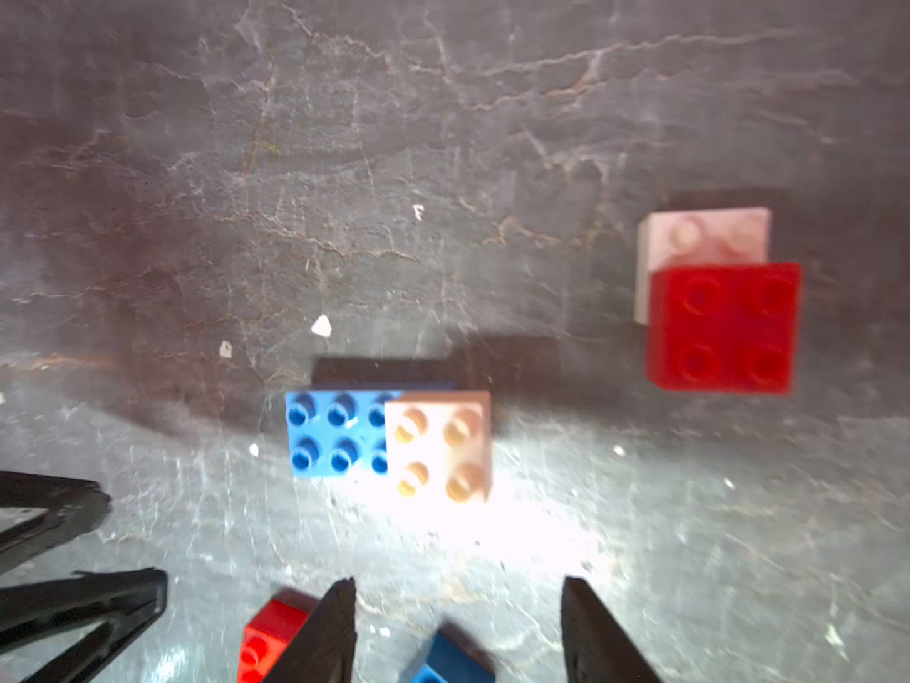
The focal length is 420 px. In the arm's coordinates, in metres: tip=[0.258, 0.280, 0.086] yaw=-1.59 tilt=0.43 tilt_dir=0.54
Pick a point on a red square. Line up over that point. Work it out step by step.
Red square: at (724, 311)
Going straight down, the gripper lands at: (500, 485)
Error right in the image: about 0.063 m
Error up in the image: about 0.063 m
Image right, in the arm's axes = (cos(yaw), sin(yaw)) = (cos(-1.59), sin(-1.59)) = (-0.019, -1.000)
Image up, in the arm's axes = (-sin(yaw), cos(yaw)) = (1.000, -0.019)
Move = error right * image right + error up * image up = 0.063 * (-0.019, -1.000) + 0.063 * (1.000, -0.019) = (0.062, -0.064) m
Target = tip + move = (0.258, 0.280) + (0.062, -0.064) = (0.320, 0.216) m
Distance to move = sqrt(0.062^2 + (-0.064)^2) = 0.089 m
Lined up to begin with (within 0.02 m)? 0.089 >= 0.02, so no
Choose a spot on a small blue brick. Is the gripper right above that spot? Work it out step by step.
Small blue brick: at (336, 421)
Going straight down, the gripper lands at: (500, 485)
Error right in the image: about -0.058 m
Error up in the image: about 0.026 m
Image right, in the arm's axes = (cos(yaw), sin(yaw)) = (cos(-1.59), sin(-1.59)) = (-0.019, -1.000)
Image up, in the arm's axes = (-sin(yaw), cos(yaw)) = (1.000, -0.019)
Move = error right * image right + error up * image up = -0.058 * (-0.019, -1.000) + 0.026 * (1.000, -0.019) = (0.027, 0.058) m
Target = tip + move = (0.258, 0.280) + (0.027, 0.058) = (0.285, 0.338) m
Distance to move = sqrt(0.027^2 + 0.058^2) = 0.064 m
Lined up (within 0.02 m)? 0.064 >= 0.02, so no
